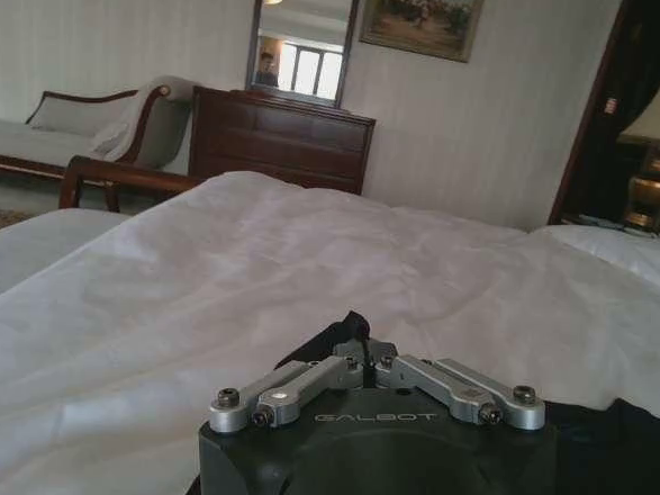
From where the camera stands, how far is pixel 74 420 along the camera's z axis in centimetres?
30.7

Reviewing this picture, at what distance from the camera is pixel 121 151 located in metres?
2.626

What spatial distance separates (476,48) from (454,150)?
2.375 feet

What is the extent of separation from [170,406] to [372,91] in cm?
319.6

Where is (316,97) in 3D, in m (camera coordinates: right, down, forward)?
(-0.097, -1.093, 3.230)

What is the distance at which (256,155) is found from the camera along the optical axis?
2893 mm

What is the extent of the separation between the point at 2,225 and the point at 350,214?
2104 millimetres

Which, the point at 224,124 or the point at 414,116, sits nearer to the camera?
the point at 224,124

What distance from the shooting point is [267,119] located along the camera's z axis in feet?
9.302

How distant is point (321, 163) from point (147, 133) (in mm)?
1064

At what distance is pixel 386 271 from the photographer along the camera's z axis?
76.8 cm

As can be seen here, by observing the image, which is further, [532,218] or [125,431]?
[532,218]

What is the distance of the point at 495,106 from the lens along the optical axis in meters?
3.279

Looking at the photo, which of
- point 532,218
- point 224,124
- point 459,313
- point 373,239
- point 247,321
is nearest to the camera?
point 247,321

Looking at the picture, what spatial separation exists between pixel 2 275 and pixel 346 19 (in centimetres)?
283.1

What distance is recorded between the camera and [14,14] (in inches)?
121.08

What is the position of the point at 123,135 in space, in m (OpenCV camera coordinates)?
(-1.237, -0.671, 2.668)

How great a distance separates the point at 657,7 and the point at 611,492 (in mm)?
3672

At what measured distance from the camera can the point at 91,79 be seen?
320.2 centimetres

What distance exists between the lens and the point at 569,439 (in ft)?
1.316

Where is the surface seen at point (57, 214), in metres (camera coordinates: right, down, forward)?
(-0.798, -0.098, 1.308)

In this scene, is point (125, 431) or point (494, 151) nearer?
point (125, 431)

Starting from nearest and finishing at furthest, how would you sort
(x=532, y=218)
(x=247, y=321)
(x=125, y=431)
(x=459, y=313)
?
(x=125, y=431)
(x=247, y=321)
(x=459, y=313)
(x=532, y=218)
